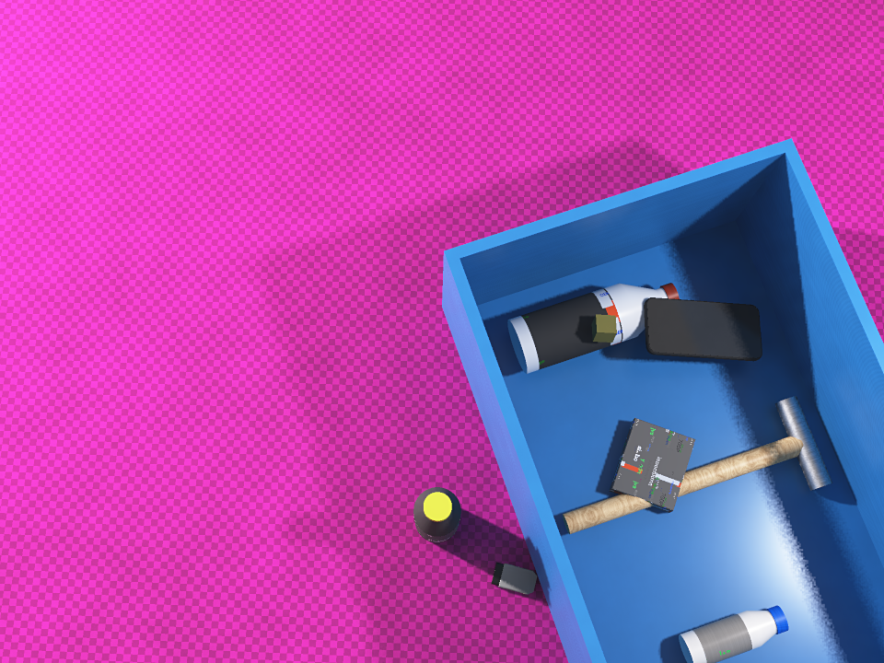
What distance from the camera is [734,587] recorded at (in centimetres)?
137.1

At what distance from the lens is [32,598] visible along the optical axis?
136.5 cm

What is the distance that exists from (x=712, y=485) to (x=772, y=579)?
127 mm

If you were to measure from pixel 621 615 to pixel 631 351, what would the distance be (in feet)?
1.036

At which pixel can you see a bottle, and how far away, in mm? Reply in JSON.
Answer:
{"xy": [732, 635], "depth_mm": 1317}

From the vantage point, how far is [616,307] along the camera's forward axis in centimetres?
138.3

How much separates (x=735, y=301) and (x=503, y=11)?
48.9 cm

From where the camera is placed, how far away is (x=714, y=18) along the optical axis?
1.557 meters

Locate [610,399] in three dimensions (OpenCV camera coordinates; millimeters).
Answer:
(204, 82, 1426)

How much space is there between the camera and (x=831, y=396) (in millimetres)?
1364

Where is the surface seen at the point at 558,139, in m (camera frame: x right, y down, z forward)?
(0.150, -0.247, 1.513)

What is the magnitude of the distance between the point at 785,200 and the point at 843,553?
42.3 cm

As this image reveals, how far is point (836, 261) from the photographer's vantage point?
1.244 metres

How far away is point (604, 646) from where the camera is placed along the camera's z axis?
53.28 inches

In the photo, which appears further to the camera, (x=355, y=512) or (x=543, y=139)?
(x=543, y=139)

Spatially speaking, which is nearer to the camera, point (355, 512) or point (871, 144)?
point (355, 512)

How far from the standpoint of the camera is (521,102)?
60.04 inches
